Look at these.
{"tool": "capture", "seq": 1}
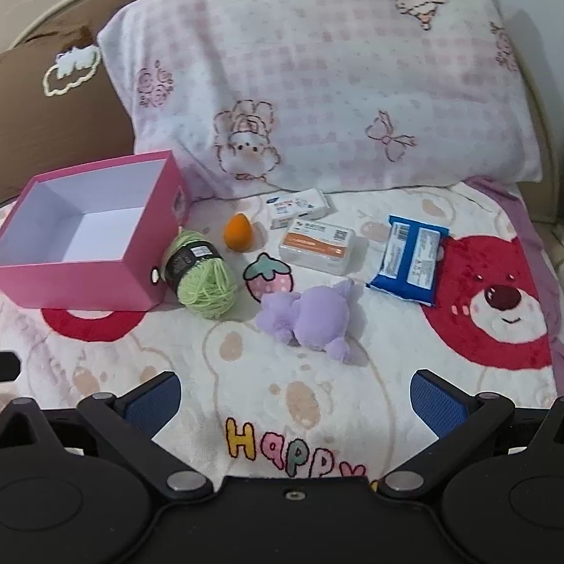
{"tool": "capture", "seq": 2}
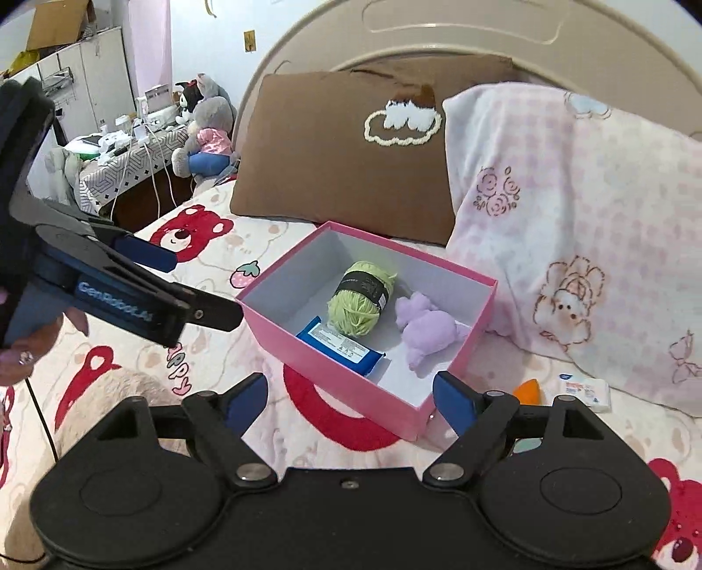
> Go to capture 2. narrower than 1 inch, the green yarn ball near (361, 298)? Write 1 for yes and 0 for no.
0
